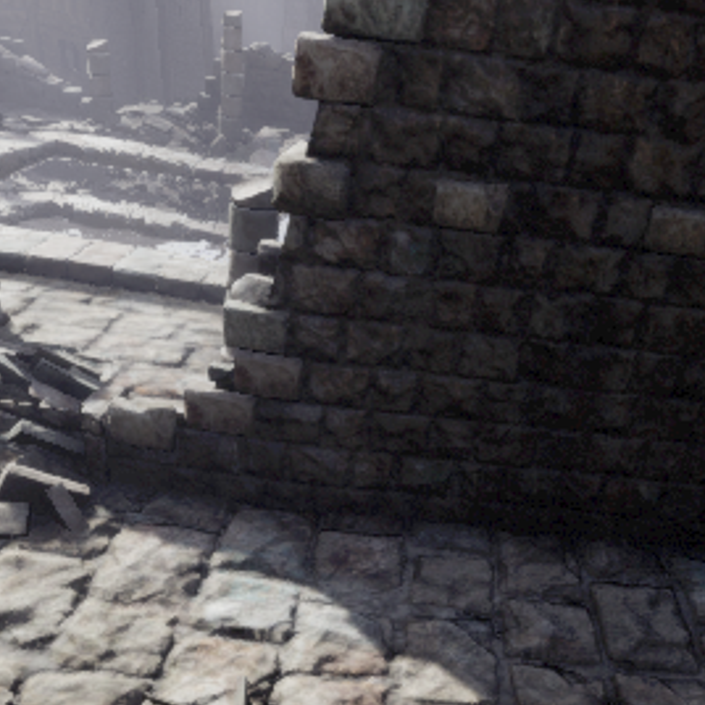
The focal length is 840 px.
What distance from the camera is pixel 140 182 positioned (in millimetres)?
21453

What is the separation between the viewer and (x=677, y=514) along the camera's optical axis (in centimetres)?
779

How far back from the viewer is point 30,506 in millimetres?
7585

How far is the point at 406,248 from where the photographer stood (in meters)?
7.22

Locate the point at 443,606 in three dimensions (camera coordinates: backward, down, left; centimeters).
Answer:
(-682, 216, -77)

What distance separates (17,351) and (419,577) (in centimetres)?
495

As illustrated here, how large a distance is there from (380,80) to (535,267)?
6.07 ft

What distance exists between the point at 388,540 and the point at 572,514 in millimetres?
1826

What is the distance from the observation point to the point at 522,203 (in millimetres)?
7015

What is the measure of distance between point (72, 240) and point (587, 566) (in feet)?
32.6

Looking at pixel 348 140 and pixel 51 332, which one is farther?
pixel 51 332

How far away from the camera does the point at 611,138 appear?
675 centimetres

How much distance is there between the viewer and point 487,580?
7201 mm

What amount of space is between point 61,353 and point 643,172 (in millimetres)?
6918

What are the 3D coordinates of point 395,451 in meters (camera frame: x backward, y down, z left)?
(-7.84, 0.95, -0.42)

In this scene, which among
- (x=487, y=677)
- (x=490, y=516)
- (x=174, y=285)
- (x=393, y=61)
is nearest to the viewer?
(x=487, y=677)

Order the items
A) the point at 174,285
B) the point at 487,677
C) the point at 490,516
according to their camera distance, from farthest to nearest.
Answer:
the point at 174,285 → the point at 490,516 → the point at 487,677

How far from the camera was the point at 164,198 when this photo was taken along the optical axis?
20610 mm

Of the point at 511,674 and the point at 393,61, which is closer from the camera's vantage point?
the point at 511,674

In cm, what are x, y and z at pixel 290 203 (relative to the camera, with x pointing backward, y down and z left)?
(-710, -109, 45)

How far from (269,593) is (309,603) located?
347 mm

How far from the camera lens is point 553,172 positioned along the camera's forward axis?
6.90 m

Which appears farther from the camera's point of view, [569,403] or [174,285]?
[174,285]
